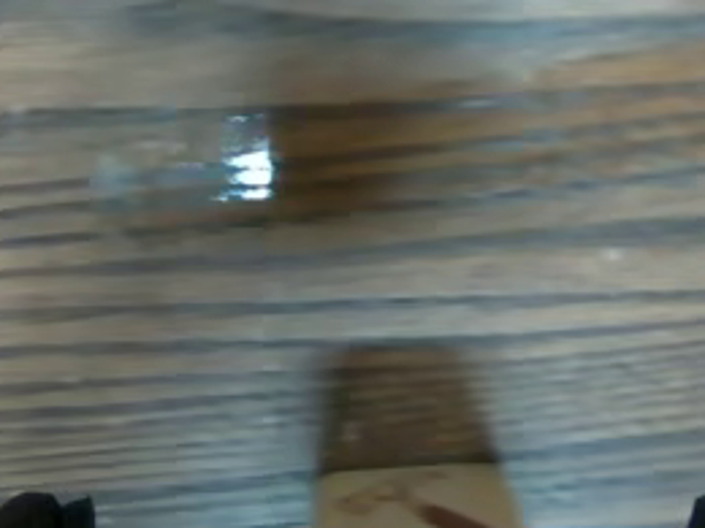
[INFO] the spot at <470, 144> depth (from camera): 13.0 cm
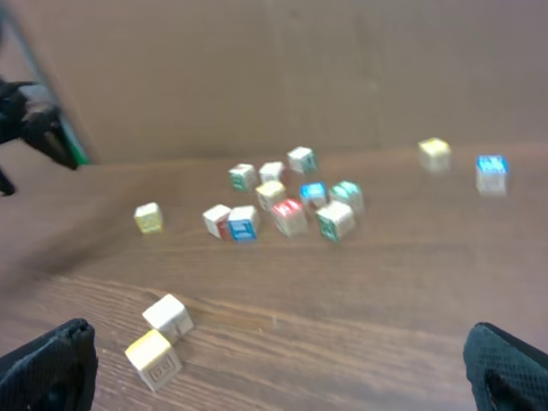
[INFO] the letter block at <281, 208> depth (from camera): 45.3 cm
